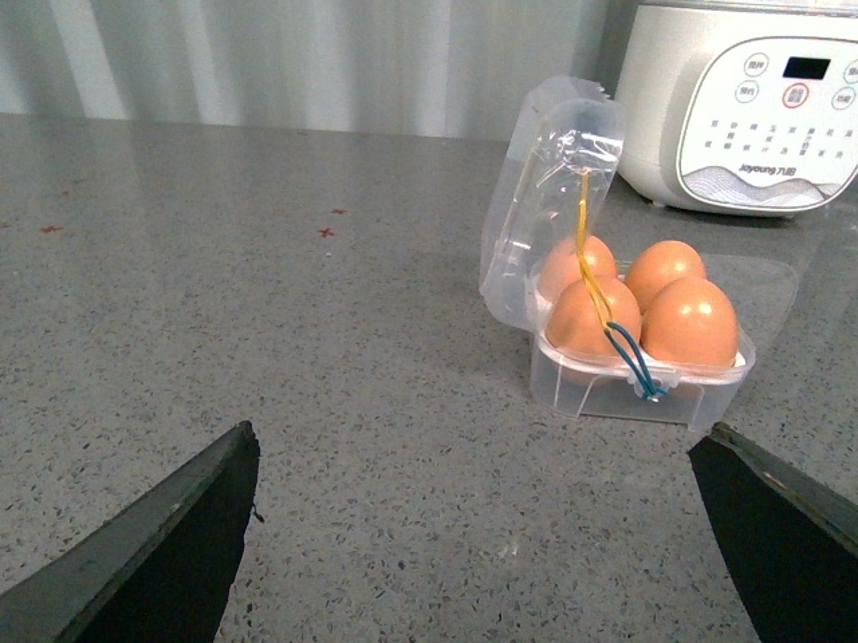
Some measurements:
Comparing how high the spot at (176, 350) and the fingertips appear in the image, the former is higher.
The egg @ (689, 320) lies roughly 6.5 inches from the fingertips.
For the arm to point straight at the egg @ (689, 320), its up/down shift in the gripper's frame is 1.7 inches down.
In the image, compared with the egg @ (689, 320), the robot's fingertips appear lower.
